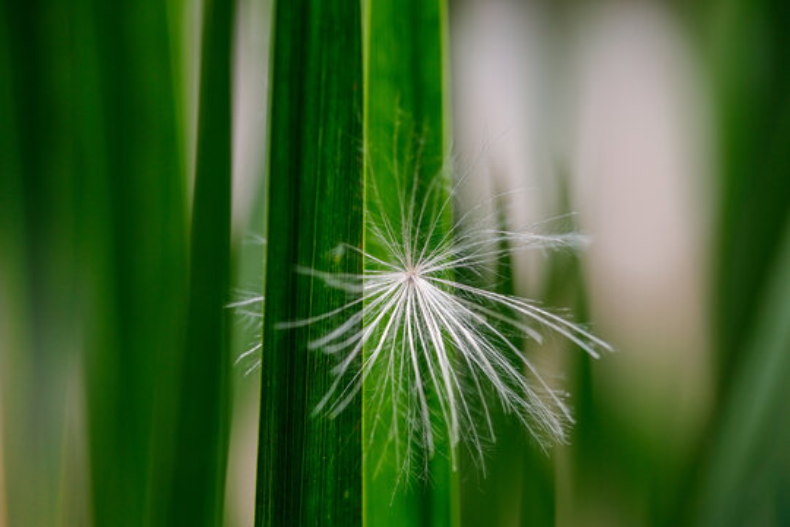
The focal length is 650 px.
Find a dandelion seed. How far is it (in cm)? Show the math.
Pixel: (442, 333)
Edges: (369, 218), (542, 444)
Size in the image = √((542 − 369)² + (444 − 218)²) = 285 px
True size ≈ 2.5 cm
Distance = focal length × true size ÷ size in the image = 650 × 2.5 ÷ 285 = 5.7 cm
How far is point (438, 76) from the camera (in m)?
0.05
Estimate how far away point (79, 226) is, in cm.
7.2
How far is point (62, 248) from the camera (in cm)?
7.5
